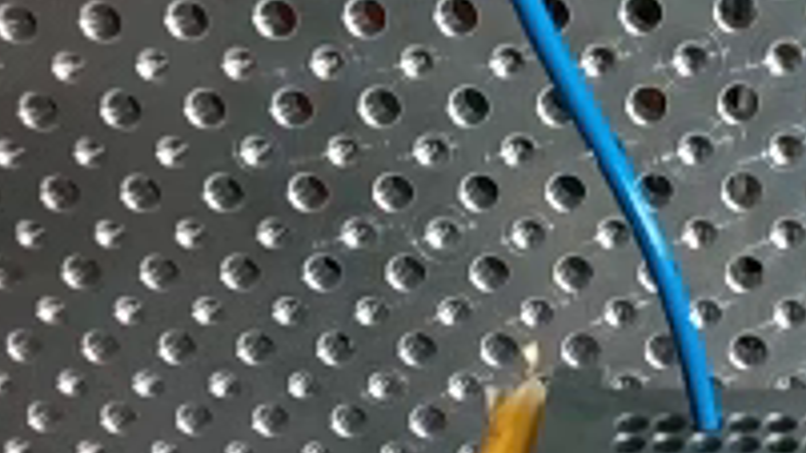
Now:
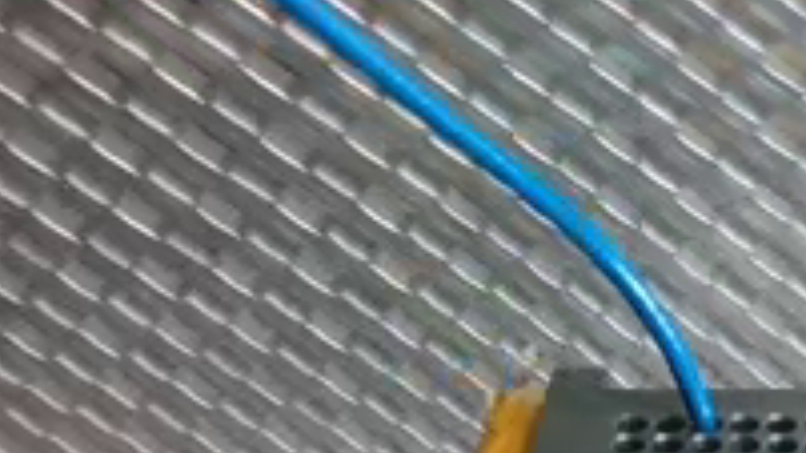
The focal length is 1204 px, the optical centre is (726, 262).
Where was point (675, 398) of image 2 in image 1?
on the gripper
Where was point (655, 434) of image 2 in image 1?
on the gripper
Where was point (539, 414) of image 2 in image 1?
on the gripper
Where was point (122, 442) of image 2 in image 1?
out of view
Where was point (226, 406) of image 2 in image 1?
out of view
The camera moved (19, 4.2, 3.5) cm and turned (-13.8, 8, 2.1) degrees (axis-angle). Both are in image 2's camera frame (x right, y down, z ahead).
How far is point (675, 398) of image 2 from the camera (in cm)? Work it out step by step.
Match in image 1: it moves with the camera, so can't triangulate
Estimated depth: about 12.5 cm
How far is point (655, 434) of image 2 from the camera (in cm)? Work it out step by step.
Match in image 1: it moves with the camera, so can't triangulate
Estimated depth: about 11.9 cm
